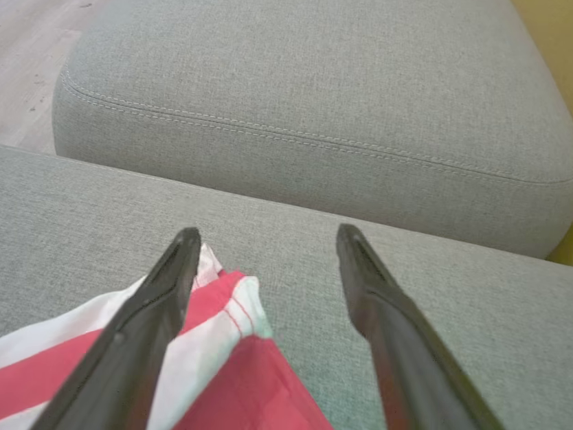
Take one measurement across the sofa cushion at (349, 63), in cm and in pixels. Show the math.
Physical size ≈ 49.2 cm
Opposite edges: (102, 11), (566, 110)
Size in the image = √((566 − 102)² + (110 − 11)²) = 474 px
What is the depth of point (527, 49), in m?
0.375
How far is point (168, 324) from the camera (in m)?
0.079
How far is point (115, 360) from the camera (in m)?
0.063
